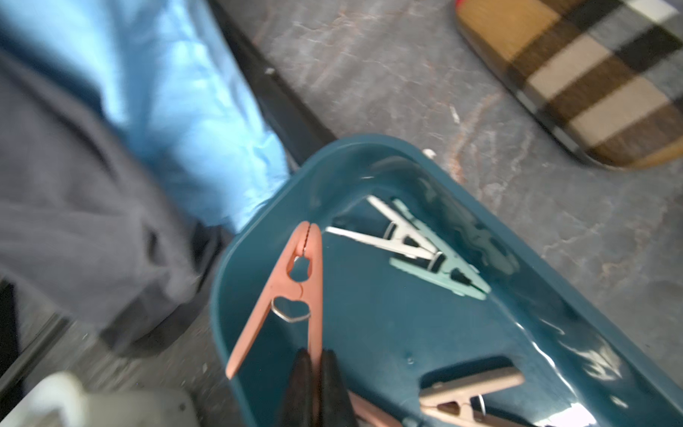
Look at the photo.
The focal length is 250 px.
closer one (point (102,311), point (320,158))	Point (320,158)
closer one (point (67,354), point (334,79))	Point (334,79)
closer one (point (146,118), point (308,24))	Point (146,118)
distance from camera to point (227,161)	24 centimeters
